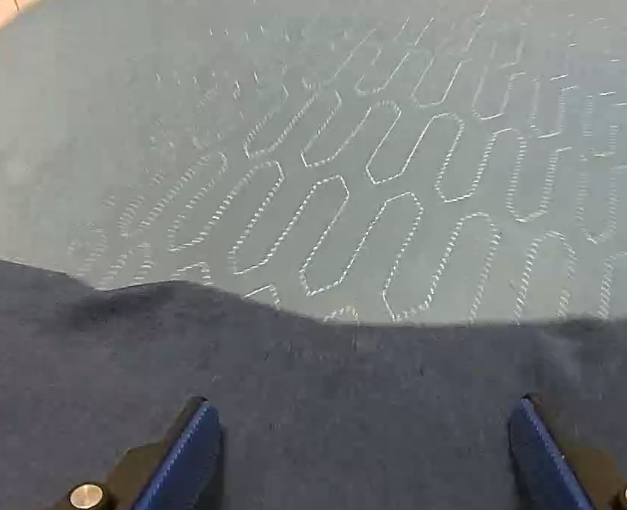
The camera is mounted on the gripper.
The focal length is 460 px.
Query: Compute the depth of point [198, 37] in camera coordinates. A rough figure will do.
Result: About 14 inches.
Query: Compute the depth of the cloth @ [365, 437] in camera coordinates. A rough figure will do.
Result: About 5 inches.
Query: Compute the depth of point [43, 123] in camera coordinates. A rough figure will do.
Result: About 12 inches.
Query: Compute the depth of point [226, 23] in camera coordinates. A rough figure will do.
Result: About 14 inches.
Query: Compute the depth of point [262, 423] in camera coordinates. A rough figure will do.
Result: About 6 inches.
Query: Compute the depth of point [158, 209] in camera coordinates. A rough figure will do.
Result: About 9 inches.
